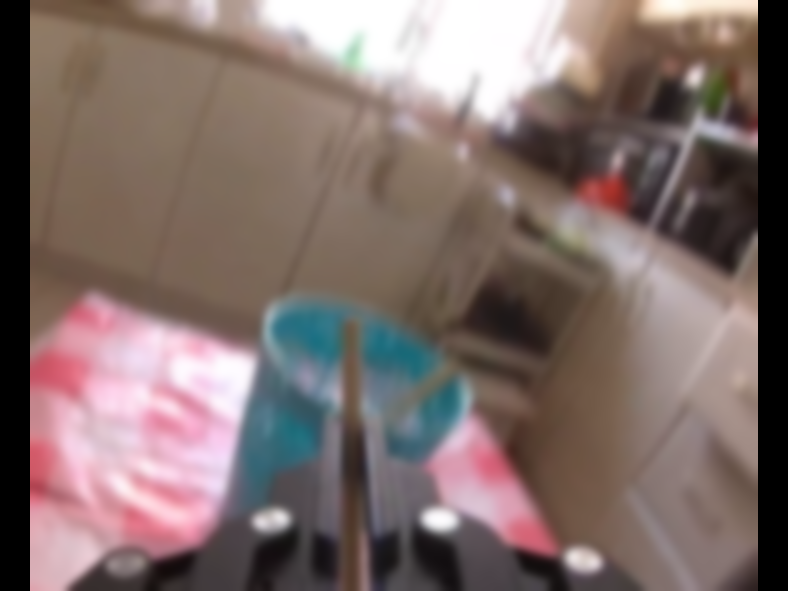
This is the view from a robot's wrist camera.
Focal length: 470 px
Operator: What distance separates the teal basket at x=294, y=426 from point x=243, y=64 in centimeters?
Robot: 107.0 centimeters
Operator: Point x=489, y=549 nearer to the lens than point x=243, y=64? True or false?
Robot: true
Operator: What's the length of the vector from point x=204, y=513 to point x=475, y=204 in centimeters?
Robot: 109.3 centimeters
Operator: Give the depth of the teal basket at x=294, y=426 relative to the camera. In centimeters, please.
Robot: 23.0 centimeters
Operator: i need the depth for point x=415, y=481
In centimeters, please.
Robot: 9.5 centimeters
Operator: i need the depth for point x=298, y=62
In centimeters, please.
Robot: 105.4 centimeters
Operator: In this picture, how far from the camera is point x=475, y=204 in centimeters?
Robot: 124.0 centimeters
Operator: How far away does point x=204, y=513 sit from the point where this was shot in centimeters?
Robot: 28.4 centimeters
